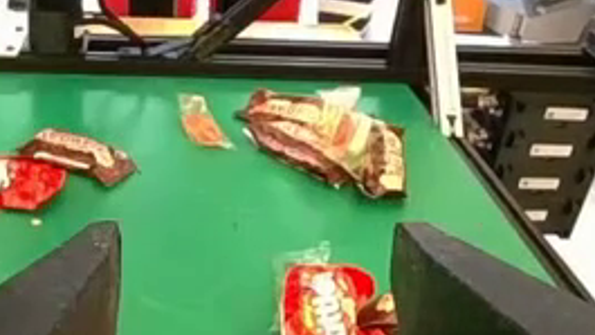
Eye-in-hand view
**Question:** Camera distance of the spot at <59, 43>? Reply in plain English.
**Answer:** Maybe 68.7 centimetres.

**Question:** Camera distance of the spot at <508, 75>? Reply in plain English.
**Answer:** Maybe 78.7 centimetres.

**Question:** Camera distance of the spot at <313, 178>? Reply in plain English.
**Answer:** Maybe 58.4 centimetres.

**Question:** Camera distance of the spot at <288, 183>? Reply in plain English.
**Answer:** Maybe 57.2 centimetres.

**Question:** Camera distance of the spot at <162, 113>? Reply in plain English.
**Answer:** Maybe 64.3 centimetres.

**Question:** Camera distance of the spot at <162, 66>? Reply in plain English.
**Answer:** Maybe 70.7 centimetres.

